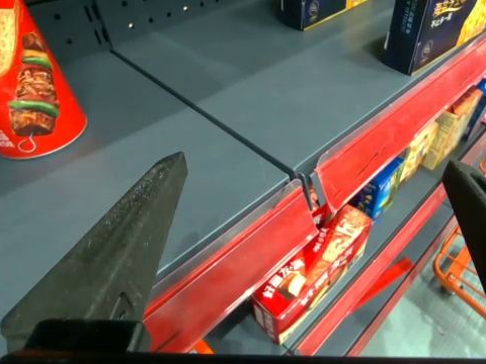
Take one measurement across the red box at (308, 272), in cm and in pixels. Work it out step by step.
Actual size ≈ 25.1 cm
Opposite edges: (262, 324), (362, 213)
Size in pixels = √((362 − 262)² + (324 − 213)²) = 149 px
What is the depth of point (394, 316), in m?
1.064
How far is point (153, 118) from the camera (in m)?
0.284
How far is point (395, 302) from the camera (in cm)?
101.6
